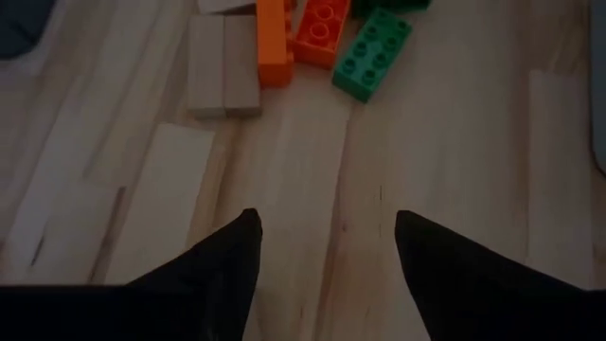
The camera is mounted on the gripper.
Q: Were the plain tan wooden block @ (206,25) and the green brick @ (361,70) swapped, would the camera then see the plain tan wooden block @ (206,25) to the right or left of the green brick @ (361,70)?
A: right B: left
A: A
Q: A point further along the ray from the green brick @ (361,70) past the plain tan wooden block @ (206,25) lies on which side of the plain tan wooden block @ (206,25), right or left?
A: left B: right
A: A
